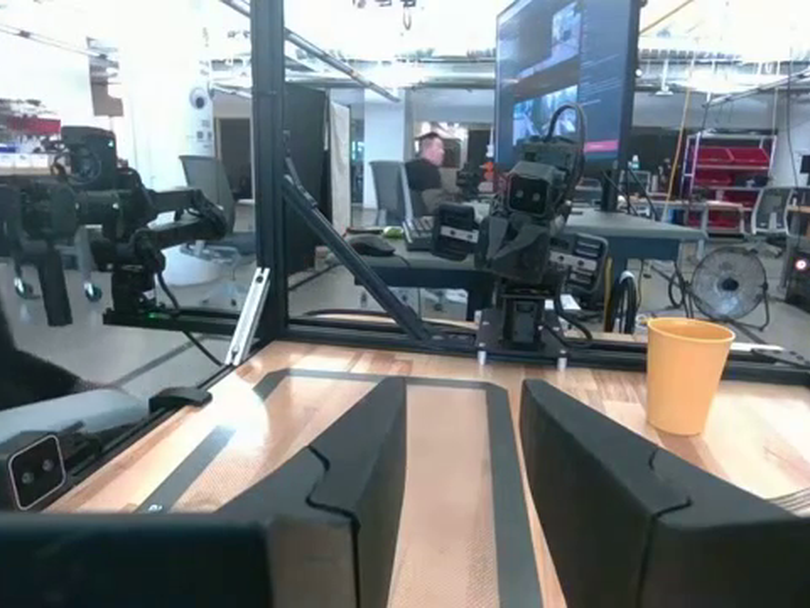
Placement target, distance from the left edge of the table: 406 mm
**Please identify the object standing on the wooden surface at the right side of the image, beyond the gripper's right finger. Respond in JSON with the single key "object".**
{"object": "cup"}

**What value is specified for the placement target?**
406 mm

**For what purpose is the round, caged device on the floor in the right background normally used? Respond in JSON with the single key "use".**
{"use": "circulating air to cool or ventilate a space"}

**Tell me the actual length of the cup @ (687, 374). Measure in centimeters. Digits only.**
12.1

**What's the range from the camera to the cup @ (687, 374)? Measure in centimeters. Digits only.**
53.2

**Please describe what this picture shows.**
The picture shows a wooden work surface viewed between two dark gripper fingers, with an orange-yellow cup on the right, black robotic arms mounted around the table, and a person seated in a workshop-like office in the background.

